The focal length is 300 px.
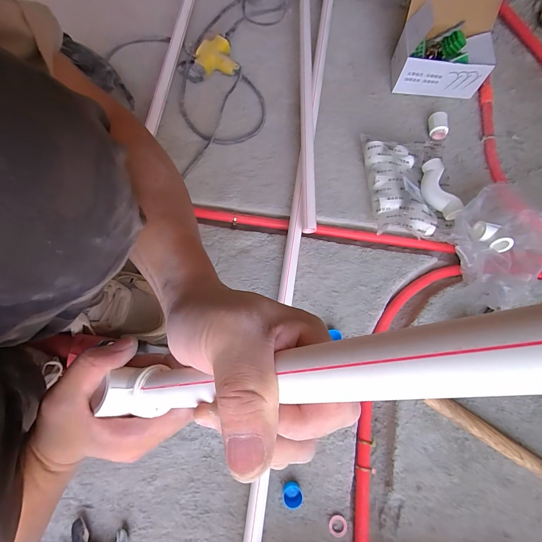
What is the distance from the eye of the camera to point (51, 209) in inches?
4.61

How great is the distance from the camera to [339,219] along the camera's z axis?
0.602 metres

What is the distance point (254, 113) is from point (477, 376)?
68.5 cm

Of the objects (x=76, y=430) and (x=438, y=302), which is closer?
(x=76, y=430)

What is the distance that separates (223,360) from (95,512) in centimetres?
49.3

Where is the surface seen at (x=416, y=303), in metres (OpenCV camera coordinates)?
(0.269, 0.061, 0.566)

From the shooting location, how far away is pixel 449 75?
63.5cm

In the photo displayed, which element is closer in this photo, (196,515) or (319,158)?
(196,515)

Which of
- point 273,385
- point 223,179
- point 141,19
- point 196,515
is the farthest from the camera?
point 141,19

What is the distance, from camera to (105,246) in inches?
5.83

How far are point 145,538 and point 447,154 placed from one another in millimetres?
865

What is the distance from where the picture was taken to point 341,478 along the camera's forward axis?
45.7 centimetres

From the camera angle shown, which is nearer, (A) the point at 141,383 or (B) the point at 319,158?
(A) the point at 141,383

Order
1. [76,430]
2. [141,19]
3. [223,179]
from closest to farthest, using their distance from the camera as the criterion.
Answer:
[76,430] < [223,179] < [141,19]

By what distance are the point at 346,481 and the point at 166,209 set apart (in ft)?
1.529

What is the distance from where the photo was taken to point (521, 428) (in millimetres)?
480

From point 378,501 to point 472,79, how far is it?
0.825 metres

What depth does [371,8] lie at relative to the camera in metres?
0.773

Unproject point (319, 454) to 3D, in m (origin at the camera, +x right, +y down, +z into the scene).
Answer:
(0.075, 0.281, 0.466)

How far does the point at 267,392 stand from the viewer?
132 mm

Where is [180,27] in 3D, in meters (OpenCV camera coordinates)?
(-0.256, -0.686, 0.859)

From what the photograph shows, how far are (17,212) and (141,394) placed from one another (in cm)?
15.4

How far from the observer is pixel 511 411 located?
48.6cm
